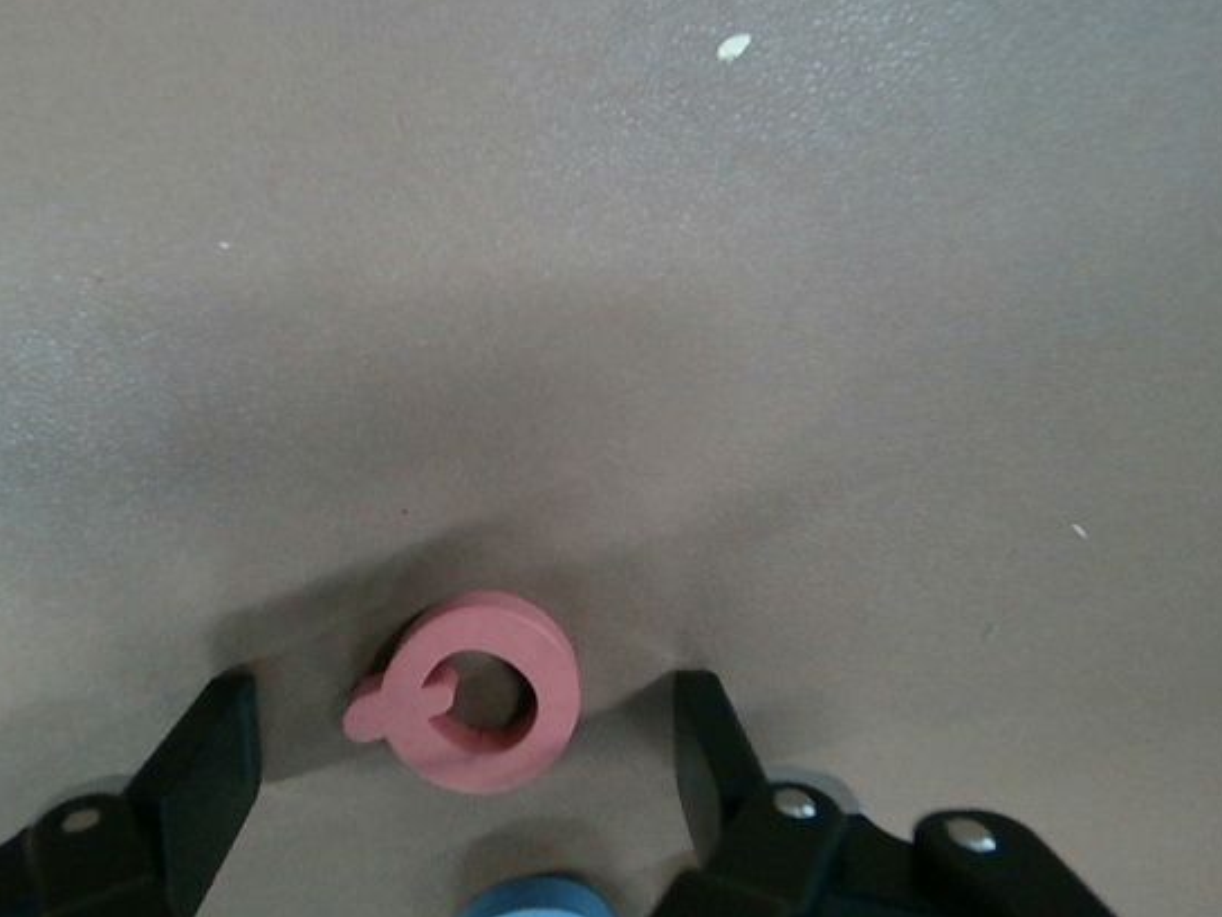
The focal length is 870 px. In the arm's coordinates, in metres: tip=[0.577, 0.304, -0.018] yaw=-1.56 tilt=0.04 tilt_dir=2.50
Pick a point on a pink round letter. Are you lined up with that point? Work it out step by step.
Pink round letter: pixel (476, 693)
Going straight down, the gripper lands at: (465, 702)
Error right in the picture ≈ 0.003 m
Error up in the picture ≈ 0.008 m
Picture right, in the arm's axes = (cos(yaw), sin(yaw)) = (cos(-1.56), sin(-1.56)) = (0.011, -1.000)
Picture up, in the arm's axes = (-sin(yaw), cos(yaw)) = (1.000, 0.011)
Move = error right · picture right + error up · picture up = 0.003 · (0.011, -1.000) + 0.008 · (1.000, 0.011) = (0.008, -0.003) m
Goal = tip + move = (0.577, 0.304) + (0.008, -0.003) = (0.585, 0.301) m
Length of the move = √(0.008² + (-0.003)²) = 0.009 m
Lined up (within 0.02 m)? 0.009 < 0.02, so yes
